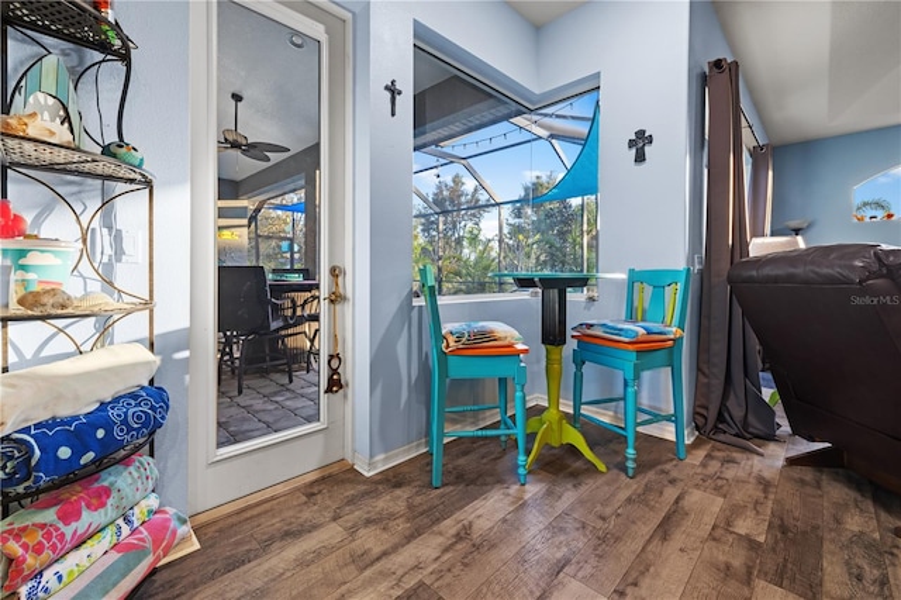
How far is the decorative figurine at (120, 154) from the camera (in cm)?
118.4
